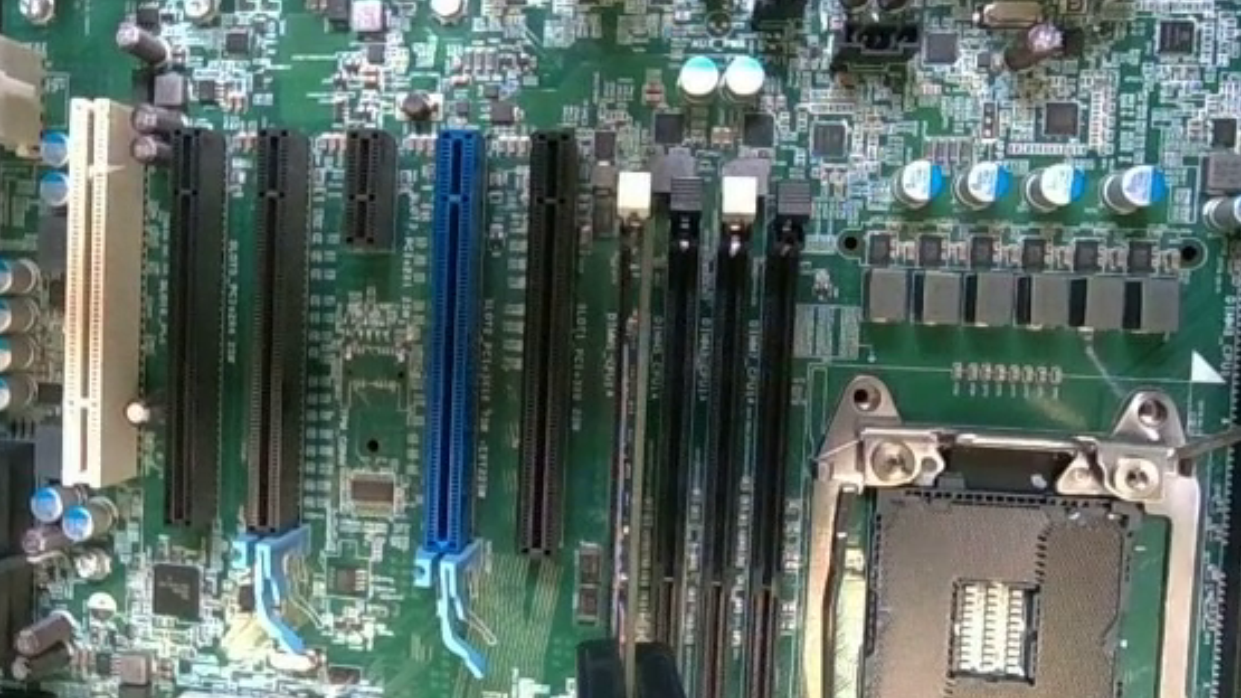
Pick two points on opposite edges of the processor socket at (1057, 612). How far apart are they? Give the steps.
Real span ≈ 7.9 cm
Edge pixels: (804, 598), (1197, 621)
Span in pixels = √((1197 − 804)² + (621 − 598)²) = 394 px
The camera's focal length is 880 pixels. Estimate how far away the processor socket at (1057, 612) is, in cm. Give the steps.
Depth = focal length × real span / span in pixels = 880 × 7.9 / 394 = 17.6 cm
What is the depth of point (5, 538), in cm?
20.1
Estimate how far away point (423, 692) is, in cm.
20.1
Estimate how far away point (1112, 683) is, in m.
0.180
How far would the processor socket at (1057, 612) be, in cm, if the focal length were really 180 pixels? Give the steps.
Depth = focal length × real span / span in pixels = 180 × 7.9 / 394 = 3.6 cm
